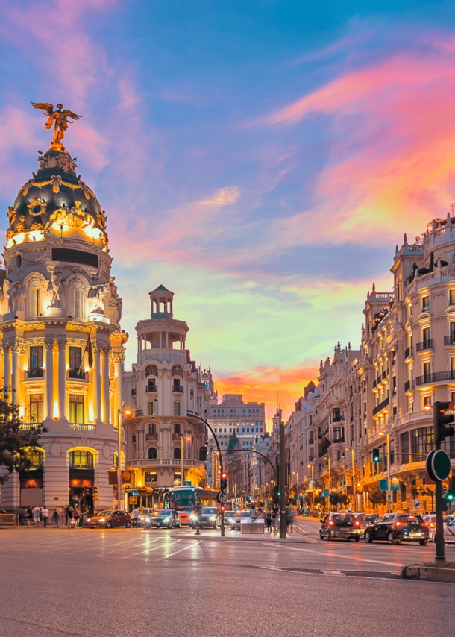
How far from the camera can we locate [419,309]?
224ft

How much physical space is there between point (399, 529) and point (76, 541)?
554 inches

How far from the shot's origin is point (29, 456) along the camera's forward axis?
79.9m

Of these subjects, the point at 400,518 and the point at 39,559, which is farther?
the point at 400,518

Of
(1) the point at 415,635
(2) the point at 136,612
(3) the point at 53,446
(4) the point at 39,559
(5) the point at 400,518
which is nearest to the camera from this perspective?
(1) the point at 415,635

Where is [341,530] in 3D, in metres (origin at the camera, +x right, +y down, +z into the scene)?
(5.70, 10.64, 44.25)

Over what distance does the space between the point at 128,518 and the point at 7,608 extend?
5614cm

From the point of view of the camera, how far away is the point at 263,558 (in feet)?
80.3

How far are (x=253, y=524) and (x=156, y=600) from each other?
4227 cm

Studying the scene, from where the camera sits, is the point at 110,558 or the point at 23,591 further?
the point at 110,558

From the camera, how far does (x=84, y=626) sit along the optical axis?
1037 centimetres

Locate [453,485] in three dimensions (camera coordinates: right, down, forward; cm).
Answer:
(1590, 1180, 6222)

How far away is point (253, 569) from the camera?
19.4 m

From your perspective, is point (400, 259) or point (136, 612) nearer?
point (136, 612)

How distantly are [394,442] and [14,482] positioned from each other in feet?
112

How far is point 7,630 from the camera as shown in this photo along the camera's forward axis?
1002 centimetres

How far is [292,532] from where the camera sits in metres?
57.1

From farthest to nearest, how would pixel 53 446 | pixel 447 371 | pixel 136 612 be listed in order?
pixel 53 446 > pixel 447 371 > pixel 136 612

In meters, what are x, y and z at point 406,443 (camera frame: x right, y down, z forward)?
(14.15, 9.85, 69.62)

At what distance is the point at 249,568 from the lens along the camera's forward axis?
19.6 m

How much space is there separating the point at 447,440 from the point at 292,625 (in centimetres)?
5357

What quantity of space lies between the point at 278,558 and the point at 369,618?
46.7 ft

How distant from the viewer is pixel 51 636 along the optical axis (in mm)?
9578
